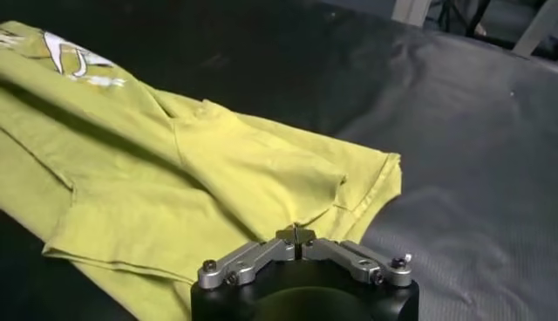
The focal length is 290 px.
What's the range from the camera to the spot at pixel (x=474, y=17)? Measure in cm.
The camera is 177.0 cm from the spot at pixel (x=474, y=17).
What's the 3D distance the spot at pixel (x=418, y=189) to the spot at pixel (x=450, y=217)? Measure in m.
I get 0.035 m.
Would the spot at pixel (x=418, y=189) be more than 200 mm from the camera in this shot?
yes
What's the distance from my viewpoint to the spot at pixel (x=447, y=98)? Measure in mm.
I'd say 351 mm.
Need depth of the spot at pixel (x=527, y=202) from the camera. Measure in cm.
Roughly 26.1 cm.
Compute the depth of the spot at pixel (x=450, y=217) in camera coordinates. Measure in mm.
It's 251 mm away.
